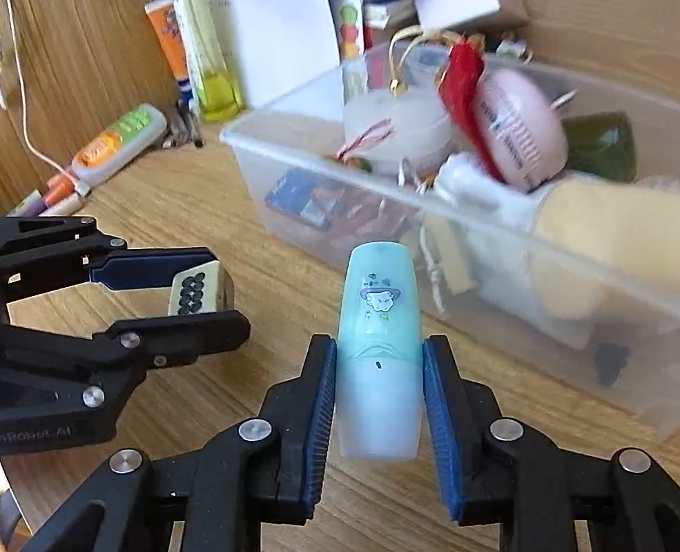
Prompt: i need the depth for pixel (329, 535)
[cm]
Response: Looks like 14.2 cm.

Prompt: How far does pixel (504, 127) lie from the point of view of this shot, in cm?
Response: Roughly 17.2 cm.

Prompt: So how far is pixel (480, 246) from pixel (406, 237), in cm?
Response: That's roughly 3.6 cm.

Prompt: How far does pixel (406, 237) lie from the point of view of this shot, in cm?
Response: Maybe 17.0 cm.

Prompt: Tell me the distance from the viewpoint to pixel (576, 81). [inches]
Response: Maybe 8.1 in.

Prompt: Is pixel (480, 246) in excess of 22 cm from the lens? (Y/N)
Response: N

